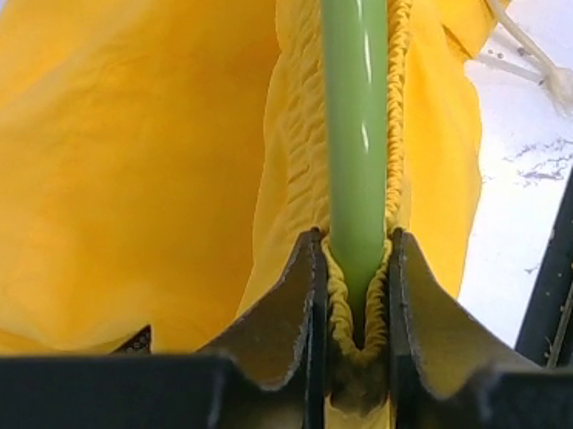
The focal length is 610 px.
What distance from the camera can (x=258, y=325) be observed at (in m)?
0.094

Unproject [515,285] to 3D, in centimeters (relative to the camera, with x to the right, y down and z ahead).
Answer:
(12.1, 3.8, 31.0)

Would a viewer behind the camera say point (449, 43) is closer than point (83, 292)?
No

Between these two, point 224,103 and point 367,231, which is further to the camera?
point 224,103

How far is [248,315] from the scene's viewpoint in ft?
0.321

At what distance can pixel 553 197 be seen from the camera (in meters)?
0.313

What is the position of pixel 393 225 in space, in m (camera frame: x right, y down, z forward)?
(0.023, 0.002, 0.126)

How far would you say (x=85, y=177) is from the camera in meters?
0.277

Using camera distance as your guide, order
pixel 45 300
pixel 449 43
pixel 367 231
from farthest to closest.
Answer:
pixel 449 43 → pixel 45 300 → pixel 367 231

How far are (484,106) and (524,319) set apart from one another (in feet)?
0.380

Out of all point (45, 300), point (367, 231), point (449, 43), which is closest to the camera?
point (367, 231)

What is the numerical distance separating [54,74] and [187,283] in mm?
108

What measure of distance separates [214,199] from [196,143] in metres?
0.027

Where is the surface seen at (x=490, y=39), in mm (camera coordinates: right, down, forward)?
(112, -97, 317)

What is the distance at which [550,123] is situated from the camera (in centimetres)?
31.5

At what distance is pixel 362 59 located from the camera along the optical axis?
103 millimetres

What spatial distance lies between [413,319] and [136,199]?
0.206 metres

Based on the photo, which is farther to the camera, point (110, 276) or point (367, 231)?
point (110, 276)

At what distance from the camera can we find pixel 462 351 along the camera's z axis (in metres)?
0.079

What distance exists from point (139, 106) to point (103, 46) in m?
0.029

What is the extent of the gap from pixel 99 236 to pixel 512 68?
0.227m

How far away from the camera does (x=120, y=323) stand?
0.268m

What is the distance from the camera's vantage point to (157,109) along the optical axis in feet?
0.911
